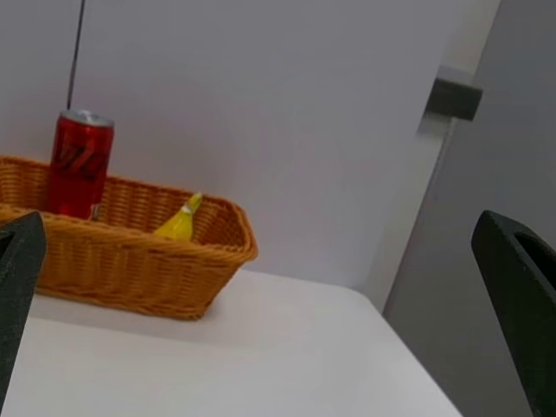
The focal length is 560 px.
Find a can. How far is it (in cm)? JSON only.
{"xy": [86, 130], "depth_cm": 53.4}
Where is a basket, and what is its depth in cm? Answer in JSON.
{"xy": [118, 268], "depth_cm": 50.2}
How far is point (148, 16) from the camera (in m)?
0.59
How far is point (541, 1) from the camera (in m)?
1.13
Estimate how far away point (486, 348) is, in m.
1.11
